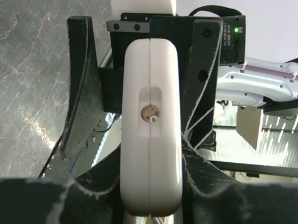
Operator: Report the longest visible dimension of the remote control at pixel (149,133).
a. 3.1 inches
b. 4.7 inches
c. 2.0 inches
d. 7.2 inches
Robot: c. 2.0 inches
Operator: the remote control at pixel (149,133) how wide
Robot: 0.6 inches
